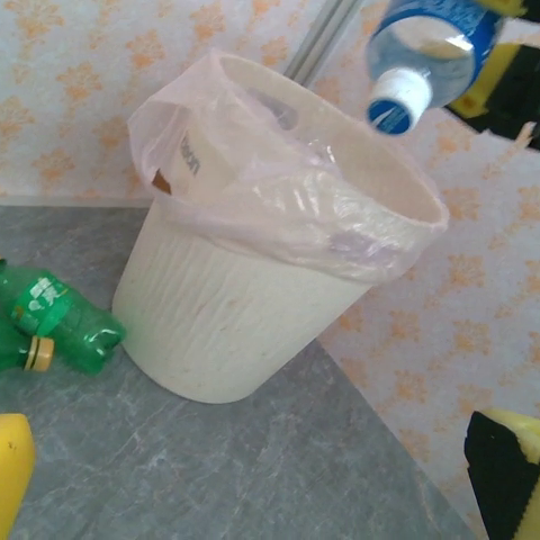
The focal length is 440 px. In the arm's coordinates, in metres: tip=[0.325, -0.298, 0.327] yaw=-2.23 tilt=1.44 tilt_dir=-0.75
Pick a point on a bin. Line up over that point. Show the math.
Bin: pixel (223, 326)
Spot straight below the gripper: below the picture
Error right in the picture ≈ 0.084 m
Error up in the picture ≈ 0.252 m
Picture right, in the arm's axes = (cos(yaw), sin(yaw)) = (cos(-2.23), sin(-2.23)) = (-0.612, -0.790)
Picture up, in the arm's axes = (-sin(yaw), cos(yaw)) = (0.790, -0.612)
Move = error right · picture right + error up · picture up = 0.084 · (-0.612, -0.790) + 0.252 · (0.790, -0.612) = (0.148, -0.221) m
New position = tip + move = (0.325, -0.298) + (0.148, -0.221) = (0.473, -0.519) m
Distance to move = √(0.148² + (-0.221)²) = 0.266 m
Already lined up (within 0.02 m)? 0.266 ≥ 0.02, so no
